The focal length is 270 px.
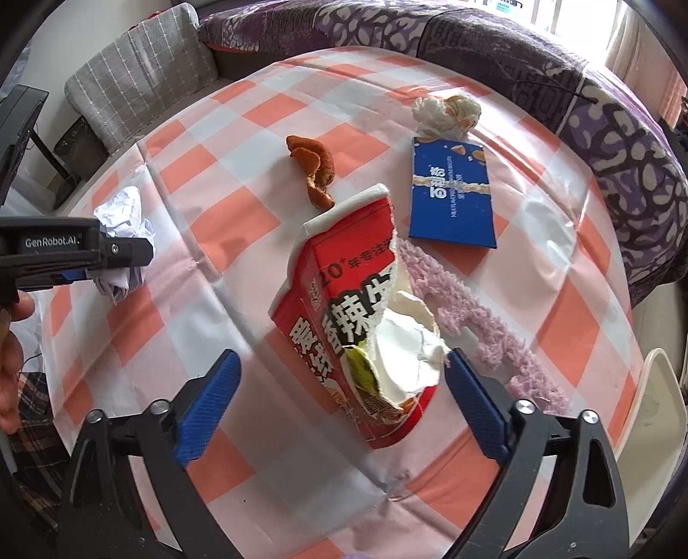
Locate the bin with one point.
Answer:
[658, 413]

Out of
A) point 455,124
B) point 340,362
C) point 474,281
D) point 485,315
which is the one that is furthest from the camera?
point 455,124

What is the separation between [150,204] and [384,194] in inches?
9.07

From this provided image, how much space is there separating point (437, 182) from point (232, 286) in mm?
146

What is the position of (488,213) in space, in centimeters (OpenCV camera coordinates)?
(8.9, -4.1, 14.3)

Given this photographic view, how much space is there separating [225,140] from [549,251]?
0.301 metres

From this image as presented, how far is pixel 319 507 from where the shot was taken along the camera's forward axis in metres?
0.102

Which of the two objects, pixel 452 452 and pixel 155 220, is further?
pixel 155 220

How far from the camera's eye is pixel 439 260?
0.154 metres

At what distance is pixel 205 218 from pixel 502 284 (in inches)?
8.45

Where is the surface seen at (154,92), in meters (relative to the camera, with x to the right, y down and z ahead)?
(-0.856, -0.848, 0.724)

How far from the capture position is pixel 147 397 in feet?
0.422

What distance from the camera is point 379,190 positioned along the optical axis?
95 millimetres

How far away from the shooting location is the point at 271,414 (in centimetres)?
12.5

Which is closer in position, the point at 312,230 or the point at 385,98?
the point at 312,230

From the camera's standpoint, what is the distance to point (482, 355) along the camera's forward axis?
11.8cm

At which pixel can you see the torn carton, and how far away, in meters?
(344,313), 0.089 meters

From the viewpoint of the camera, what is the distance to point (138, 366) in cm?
13.7

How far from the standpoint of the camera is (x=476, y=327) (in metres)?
0.124
